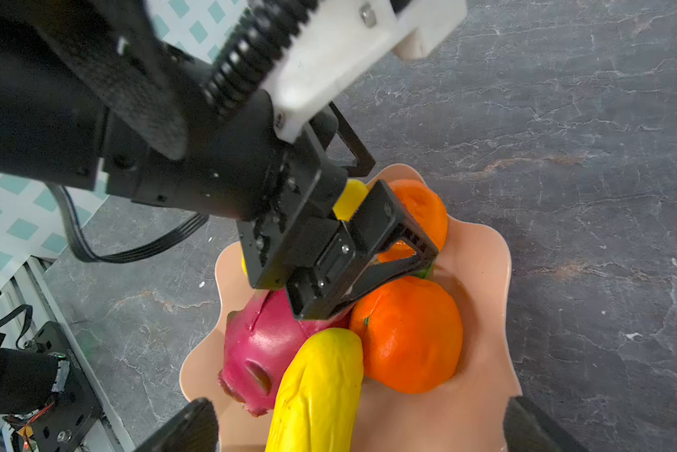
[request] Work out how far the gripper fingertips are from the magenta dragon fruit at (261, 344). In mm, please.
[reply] 121 millimetres
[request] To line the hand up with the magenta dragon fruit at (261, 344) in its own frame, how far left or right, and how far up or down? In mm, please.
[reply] 61 millimetres left, then 55 millimetres down
